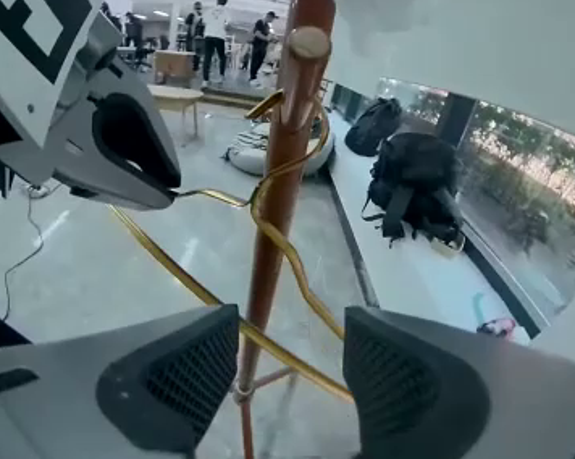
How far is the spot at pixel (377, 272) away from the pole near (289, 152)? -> 36.9 inches
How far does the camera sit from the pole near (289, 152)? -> 6.9 inches
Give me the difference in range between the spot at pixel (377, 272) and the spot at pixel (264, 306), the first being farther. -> 27.5 inches
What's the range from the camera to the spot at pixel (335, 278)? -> 46.6 inches
